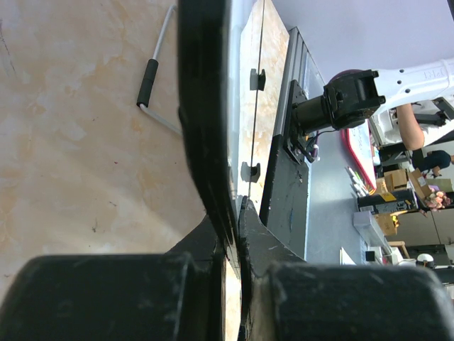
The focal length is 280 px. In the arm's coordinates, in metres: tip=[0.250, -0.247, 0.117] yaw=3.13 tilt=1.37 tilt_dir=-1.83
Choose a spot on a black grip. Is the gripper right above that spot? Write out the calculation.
Black grip: pixel (152, 67)
Spot straight below the gripper: (125, 229)
Offset right in the image ≈ -0.001 m
Offset up in the image ≈ 0.153 m
Image right, in the arm's axes = (cos(yaw), sin(yaw)) = (cos(3.13), sin(3.13)) = (-1.000, 0.012)
Image up, in the arm's axes = (-sin(yaw), cos(yaw)) = (-0.012, -1.000)
Move = offset right × image right + offset up × image up = -0.001 × (-1.000, 0.012) + 0.153 × (-0.012, -1.000) = (-0.001, -0.153) m
Target = tip + move = (0.250, -0.247) + (-0.001, -0.153) = (0.249, -0.400) m
Length of the move = √((-0.001)² + (-0.153)²) = 0.153 m
Lined up (within 0.02 m)? 0.153 ≥ 0.02, so no
